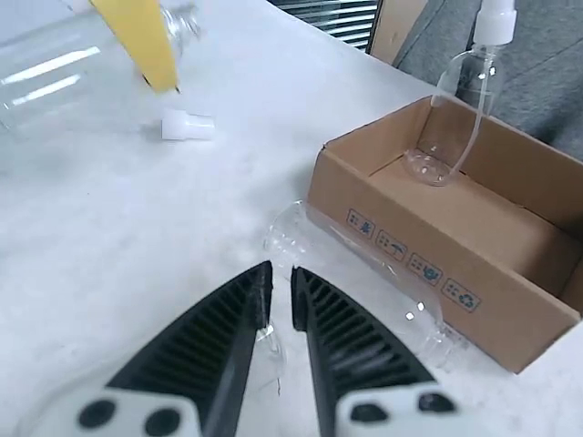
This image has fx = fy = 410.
is the spare bottle near (364,264) further away than 20in from cam
Options: Yes | No
No
How much distance lies between the spare bottle near (364,264) and the surface at (552,188), point to point?
Options: 6.1in | 3.8in
6.1in
what is distance of the surface at (318,120) to the camera
Options: 40.4in | 24.4in | 14.7in | 8.9in
14.7in
